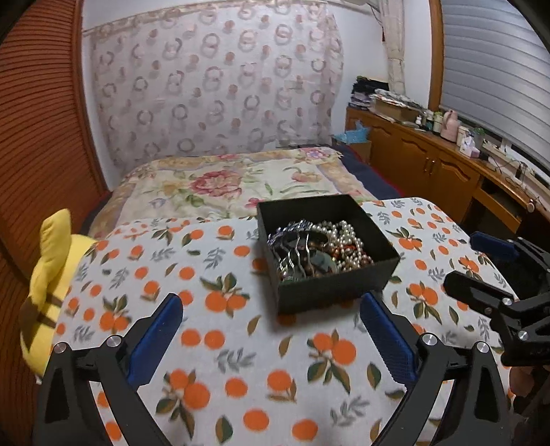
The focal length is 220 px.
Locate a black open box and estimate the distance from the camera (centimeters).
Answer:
[330, 286], 19.1 centimeters

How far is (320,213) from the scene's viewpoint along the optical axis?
0.30 m

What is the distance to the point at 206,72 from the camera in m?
1.50

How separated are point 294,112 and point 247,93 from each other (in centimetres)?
47.5

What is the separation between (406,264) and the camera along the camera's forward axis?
26.2 centimetres

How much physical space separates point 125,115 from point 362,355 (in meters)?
2.21

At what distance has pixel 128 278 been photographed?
0.24m

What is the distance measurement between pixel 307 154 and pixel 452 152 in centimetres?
96.2

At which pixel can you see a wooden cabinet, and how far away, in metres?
(434, 160), 1.154 metres

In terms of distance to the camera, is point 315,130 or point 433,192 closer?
point 433,192

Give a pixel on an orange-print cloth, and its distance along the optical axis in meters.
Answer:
(236,347), 0.180 meters

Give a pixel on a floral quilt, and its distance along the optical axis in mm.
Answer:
[229,185], 1027 mm

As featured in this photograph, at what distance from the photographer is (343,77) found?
178.4cm

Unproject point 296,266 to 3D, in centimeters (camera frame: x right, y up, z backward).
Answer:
(2.4, -4.9, -24.4)

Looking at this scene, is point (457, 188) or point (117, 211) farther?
point (457, 188)

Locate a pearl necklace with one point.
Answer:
[348, 239]

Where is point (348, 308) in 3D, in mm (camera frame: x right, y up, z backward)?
(78, -90, -214)

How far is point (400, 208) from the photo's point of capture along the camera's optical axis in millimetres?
373

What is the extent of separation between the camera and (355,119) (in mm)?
1913

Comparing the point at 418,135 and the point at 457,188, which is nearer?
the point at 457,188

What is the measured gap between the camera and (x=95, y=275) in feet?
0.77

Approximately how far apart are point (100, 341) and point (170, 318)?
0.18 metres

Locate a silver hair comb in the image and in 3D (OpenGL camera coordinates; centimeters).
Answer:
(294,250), at (2.2, -3.1, -24.9)
